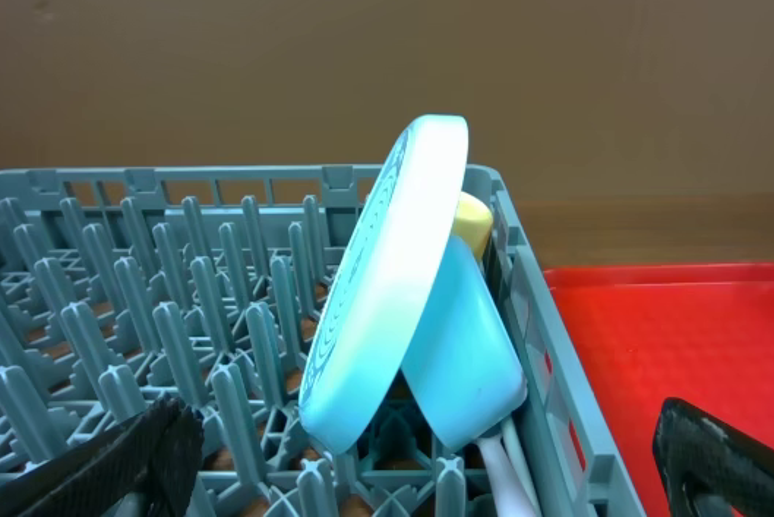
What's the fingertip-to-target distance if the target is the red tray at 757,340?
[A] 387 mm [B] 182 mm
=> A
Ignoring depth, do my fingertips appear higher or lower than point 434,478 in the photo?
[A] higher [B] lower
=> A
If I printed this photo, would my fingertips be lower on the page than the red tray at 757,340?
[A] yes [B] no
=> A
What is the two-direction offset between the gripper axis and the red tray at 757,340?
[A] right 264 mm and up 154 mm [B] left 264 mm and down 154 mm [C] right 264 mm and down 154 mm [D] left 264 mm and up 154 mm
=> C
